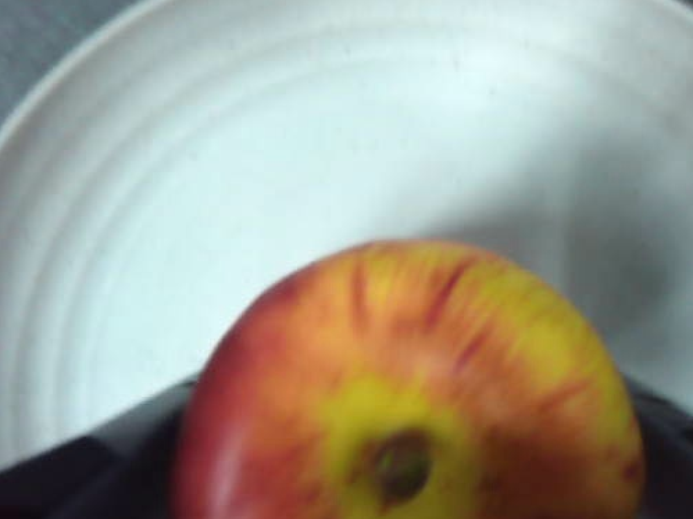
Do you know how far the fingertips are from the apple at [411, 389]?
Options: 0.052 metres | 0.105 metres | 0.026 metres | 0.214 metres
0.052 metres
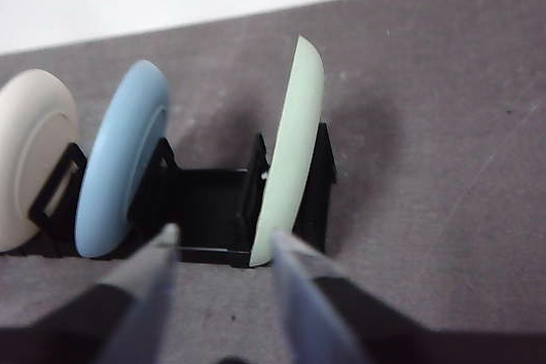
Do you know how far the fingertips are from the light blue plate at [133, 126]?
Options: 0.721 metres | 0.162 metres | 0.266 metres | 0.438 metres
0.266 metres
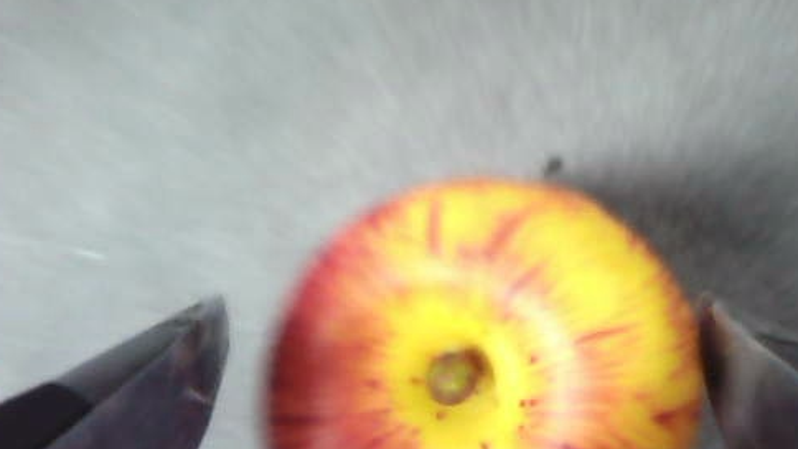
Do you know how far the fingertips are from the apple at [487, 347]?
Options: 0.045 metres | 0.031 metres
0.031 metres
